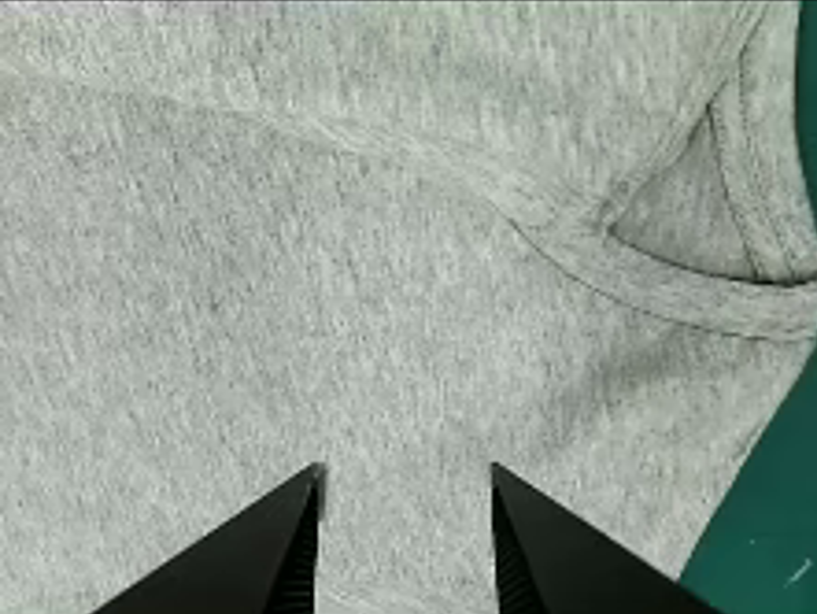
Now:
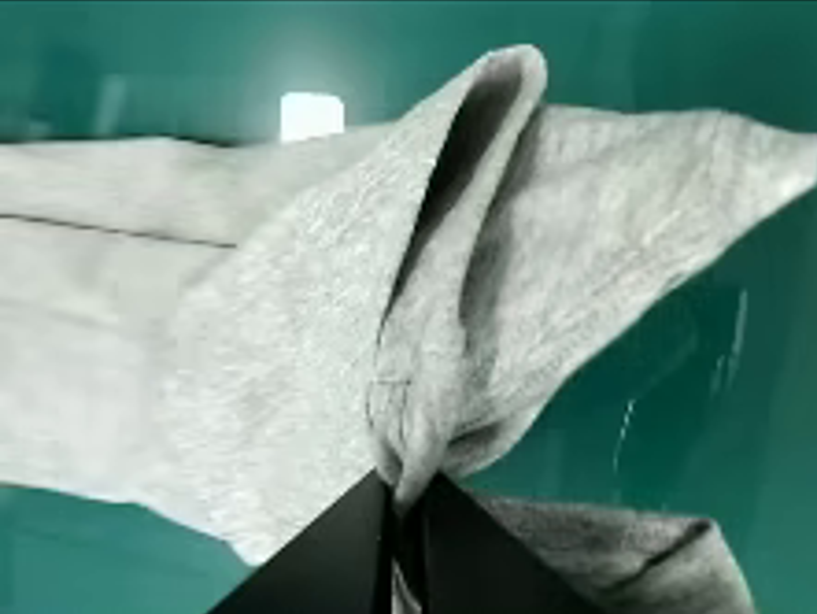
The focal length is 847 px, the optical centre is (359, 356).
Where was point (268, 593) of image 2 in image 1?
on the gripper
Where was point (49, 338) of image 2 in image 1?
out of view
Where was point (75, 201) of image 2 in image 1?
out of view
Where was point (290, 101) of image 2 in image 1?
out of view
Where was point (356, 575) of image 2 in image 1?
on the gripper
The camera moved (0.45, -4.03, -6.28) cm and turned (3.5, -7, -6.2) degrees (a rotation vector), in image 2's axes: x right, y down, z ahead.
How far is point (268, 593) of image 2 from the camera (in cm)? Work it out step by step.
In image 1: it moves with the camera, so can't triangulate
Depth ~ 11.2 cm
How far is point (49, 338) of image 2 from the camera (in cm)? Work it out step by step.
In image 1: out of view, so can't triangulate
Depth ~ 32.2 cm
